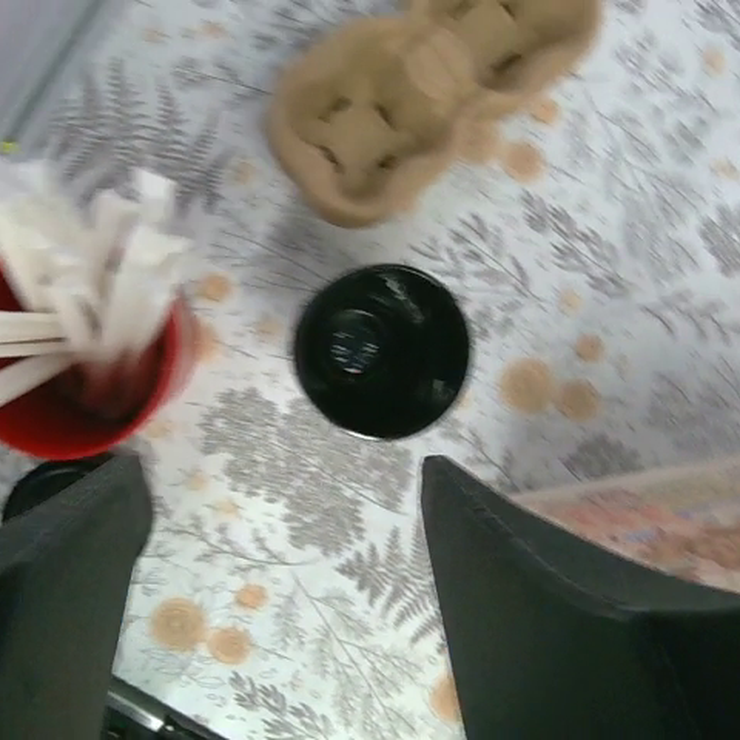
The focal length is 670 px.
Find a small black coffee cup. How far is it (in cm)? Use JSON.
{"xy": [381, 339], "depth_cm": 39.7}
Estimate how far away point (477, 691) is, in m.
0.107
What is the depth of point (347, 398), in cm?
38.2
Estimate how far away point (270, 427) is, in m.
0.469
